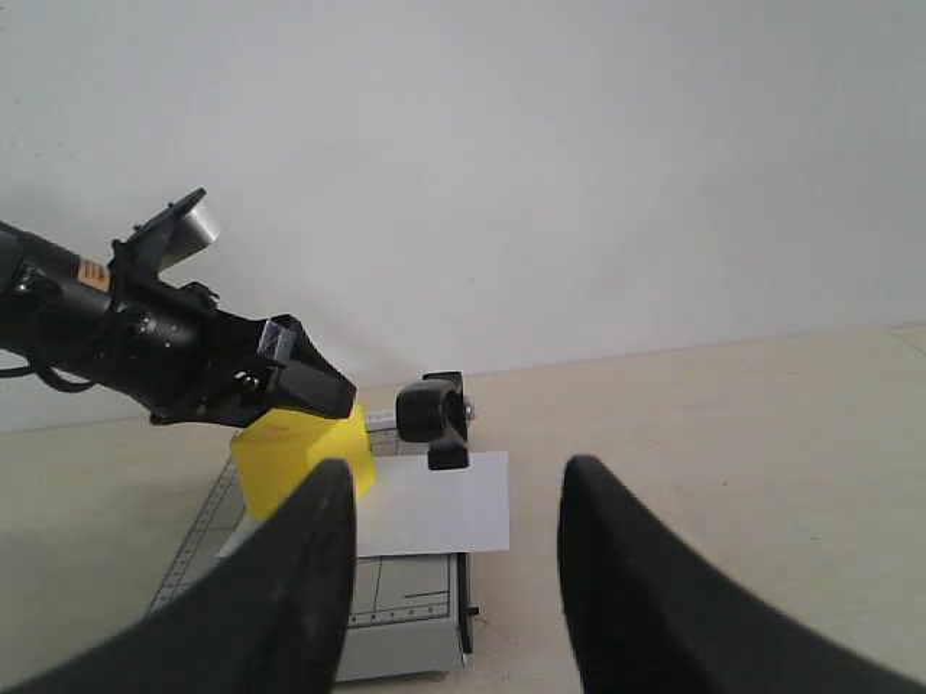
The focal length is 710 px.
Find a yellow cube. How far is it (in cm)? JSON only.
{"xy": [284, 444], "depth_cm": 43.4}
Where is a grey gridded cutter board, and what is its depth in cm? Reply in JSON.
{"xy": [402, 629], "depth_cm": 36.9}
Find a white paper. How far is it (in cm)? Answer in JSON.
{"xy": [415, 512], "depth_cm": 45.8}
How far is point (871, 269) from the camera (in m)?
0.665
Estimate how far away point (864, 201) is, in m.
0.638
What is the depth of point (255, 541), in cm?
8.9
